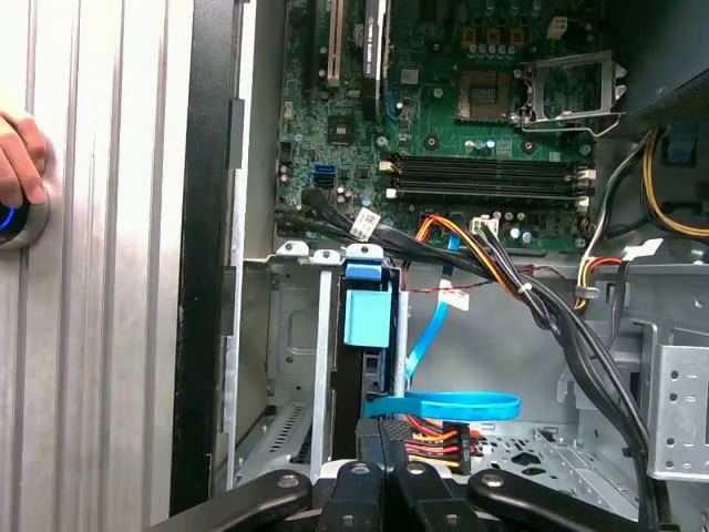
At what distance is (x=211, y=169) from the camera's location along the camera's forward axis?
194 mm

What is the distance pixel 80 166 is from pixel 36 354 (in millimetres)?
169

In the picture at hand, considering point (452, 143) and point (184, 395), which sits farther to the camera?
point (452, 143)

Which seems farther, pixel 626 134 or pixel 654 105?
pixel 626 134

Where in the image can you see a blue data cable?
[443,405]

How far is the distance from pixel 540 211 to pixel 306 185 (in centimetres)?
18.2

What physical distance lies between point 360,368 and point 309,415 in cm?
13.5

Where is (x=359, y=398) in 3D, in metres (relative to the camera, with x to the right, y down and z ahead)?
(0.004, 0.061, 0.211)

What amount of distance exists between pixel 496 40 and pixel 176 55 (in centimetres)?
26.5

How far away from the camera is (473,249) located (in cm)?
29.2

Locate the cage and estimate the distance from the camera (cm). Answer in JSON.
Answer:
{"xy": [283, 334], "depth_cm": 36.5}

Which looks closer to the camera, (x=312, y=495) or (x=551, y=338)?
(x=312, y=495)

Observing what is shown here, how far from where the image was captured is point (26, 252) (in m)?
0.386

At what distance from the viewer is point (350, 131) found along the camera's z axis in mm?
346

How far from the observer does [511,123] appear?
338mm

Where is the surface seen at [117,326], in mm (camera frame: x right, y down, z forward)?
(-202, 48, 378)

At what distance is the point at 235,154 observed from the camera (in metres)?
0.198

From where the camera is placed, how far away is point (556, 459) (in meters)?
0.310

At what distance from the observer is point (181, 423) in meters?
0.195
